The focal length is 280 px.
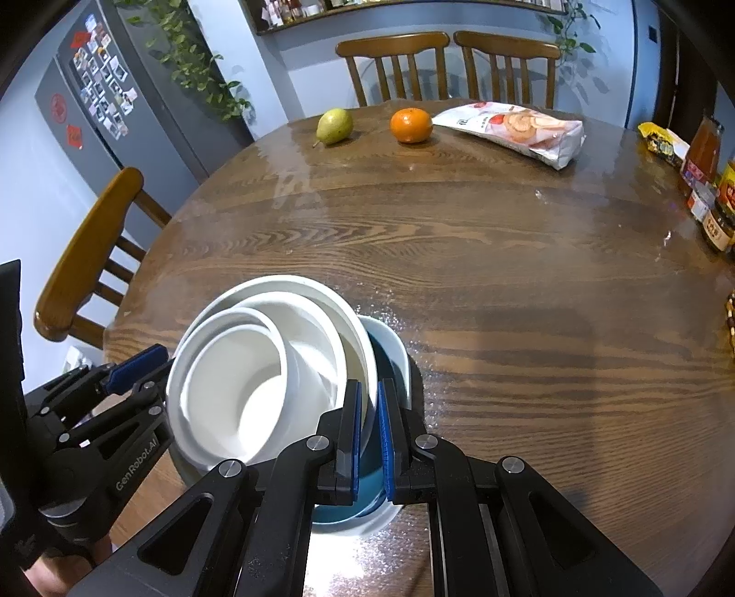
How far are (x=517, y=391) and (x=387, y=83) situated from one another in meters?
1.202

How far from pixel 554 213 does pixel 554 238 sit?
40 mm

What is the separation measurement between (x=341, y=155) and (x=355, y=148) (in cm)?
2.7

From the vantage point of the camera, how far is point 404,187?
0.991 ft

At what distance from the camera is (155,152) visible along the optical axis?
781 millimetres

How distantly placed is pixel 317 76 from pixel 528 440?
1.525 metres

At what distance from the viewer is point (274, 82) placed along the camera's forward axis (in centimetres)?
92.2

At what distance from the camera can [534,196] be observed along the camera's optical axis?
257 mm

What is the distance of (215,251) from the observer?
1.062 ft

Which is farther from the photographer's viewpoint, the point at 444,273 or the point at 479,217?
the point at 479,217

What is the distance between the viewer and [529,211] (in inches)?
9.72

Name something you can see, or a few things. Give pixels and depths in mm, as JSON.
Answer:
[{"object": "blue-lined bowl", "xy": [391, 362], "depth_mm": 171}]

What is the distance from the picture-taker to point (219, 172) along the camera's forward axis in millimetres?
479

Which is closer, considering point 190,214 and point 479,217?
point 479,217

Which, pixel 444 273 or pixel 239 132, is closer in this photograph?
pixel 444 273

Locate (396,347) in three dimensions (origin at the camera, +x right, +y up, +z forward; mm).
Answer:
(19, -21, 175)

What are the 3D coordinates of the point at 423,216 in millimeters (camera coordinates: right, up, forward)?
(59, 99, 270)

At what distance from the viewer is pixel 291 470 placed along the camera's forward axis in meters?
0.066
